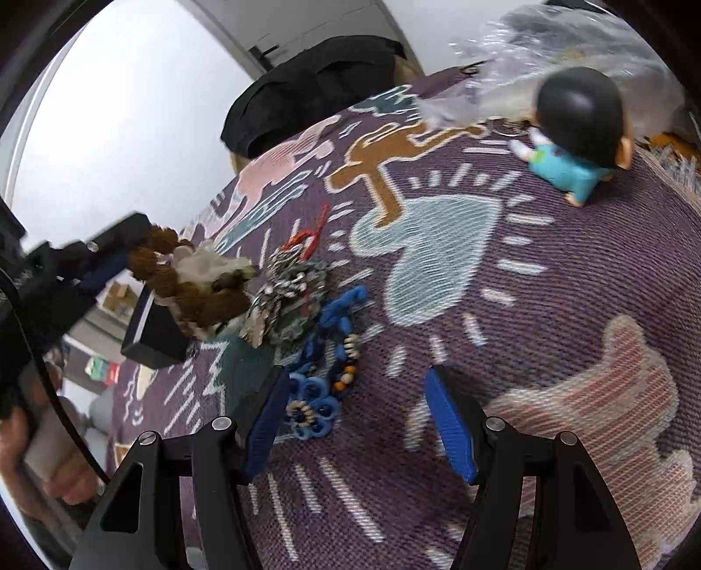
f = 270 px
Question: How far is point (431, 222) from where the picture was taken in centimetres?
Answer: 17.5 cm.

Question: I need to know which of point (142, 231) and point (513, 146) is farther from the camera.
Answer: Point (513, 146).

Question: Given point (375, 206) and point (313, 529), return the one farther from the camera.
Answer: Point (375, 206).

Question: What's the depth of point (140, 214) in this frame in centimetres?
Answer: 11.5 cm.

